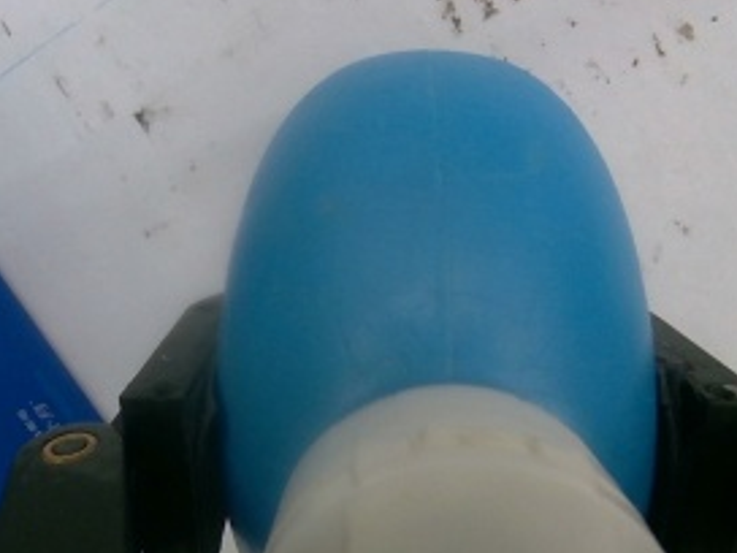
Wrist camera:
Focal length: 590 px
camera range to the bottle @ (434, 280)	74 millimeters
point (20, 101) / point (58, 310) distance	80 millimeters
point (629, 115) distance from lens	213 millimeters
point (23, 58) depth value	213 millimeters
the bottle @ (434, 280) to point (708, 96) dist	189 millimeters
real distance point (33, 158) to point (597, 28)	211 millimeters
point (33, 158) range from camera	220 millimeters
